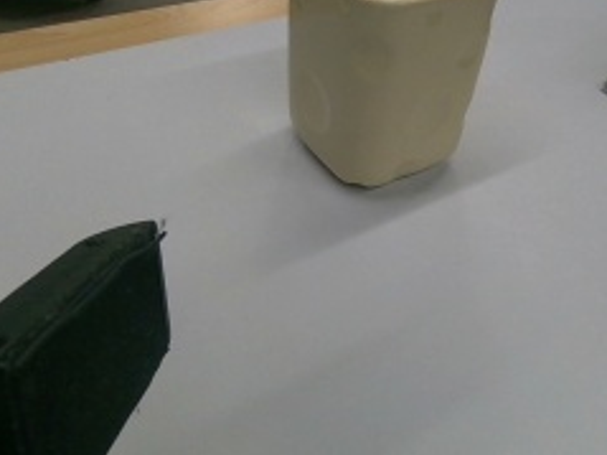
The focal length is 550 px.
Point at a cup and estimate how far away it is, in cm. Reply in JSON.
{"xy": [389, 49], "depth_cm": 23.7}
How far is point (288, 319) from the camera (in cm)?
23.8
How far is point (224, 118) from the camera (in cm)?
33.8
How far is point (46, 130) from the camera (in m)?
0.315
